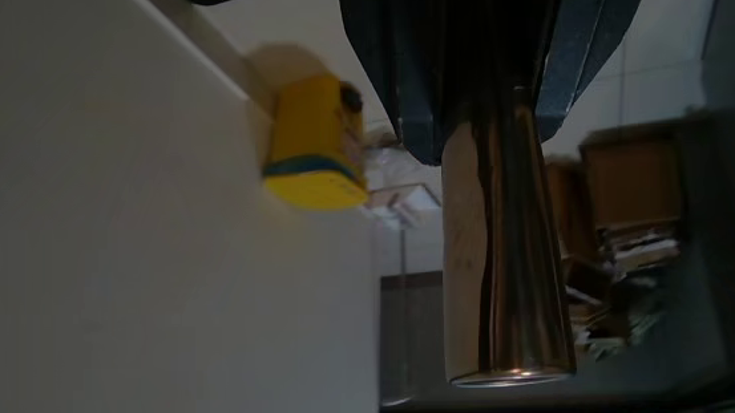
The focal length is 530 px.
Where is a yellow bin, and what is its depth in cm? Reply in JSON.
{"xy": [314, 169], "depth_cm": 104.1}
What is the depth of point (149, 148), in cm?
83.4
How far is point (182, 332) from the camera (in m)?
0.844
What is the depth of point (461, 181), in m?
0.073
